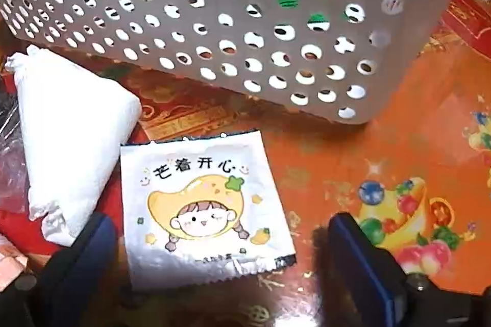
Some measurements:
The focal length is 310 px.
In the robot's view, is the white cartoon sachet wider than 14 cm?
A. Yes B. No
B
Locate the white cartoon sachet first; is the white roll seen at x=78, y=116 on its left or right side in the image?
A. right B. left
B
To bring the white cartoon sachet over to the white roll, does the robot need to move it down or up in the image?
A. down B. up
B
